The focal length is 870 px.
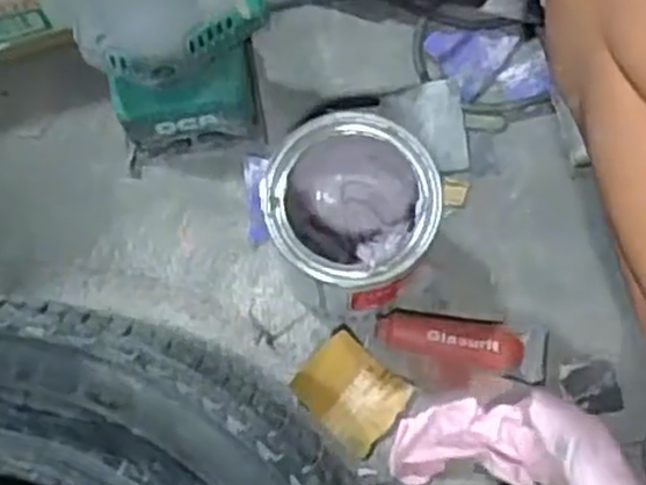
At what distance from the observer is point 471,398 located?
1.979 feet

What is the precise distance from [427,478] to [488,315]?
12.1cm

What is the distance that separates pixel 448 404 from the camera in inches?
23.74

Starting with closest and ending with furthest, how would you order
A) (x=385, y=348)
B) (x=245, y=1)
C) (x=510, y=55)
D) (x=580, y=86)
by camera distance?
(x=580, y=86)
(x=245, y=1)
(x=385, y=348)
(x=510, y=55)

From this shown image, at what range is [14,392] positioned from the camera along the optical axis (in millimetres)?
471

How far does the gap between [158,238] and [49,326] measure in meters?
0.166

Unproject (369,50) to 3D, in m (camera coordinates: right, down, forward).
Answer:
(0.036, -0.148, 0.672)

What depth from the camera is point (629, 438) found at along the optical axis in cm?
59.8

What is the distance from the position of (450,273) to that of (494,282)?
0.107ft

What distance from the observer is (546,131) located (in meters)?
0.649

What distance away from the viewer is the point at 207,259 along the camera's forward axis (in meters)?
0.632

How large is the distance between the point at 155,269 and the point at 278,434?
210 millimetres

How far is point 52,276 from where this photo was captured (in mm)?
638

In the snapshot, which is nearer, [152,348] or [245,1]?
[152,348]

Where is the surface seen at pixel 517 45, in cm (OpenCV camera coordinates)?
(15.1, -15.2, 66.8)

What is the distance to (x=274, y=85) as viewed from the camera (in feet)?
2.173

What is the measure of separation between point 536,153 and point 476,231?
0.253 ft

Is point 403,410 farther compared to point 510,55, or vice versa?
point 510,55

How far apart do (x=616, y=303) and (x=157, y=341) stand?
1.076 ft

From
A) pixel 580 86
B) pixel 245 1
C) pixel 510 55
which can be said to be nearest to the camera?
pixel 580 86

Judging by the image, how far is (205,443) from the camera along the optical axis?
1.503 feet

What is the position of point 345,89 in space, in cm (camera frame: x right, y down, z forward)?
(1.7, -11.6, 66.4)

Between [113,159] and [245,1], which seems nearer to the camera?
[245,1]
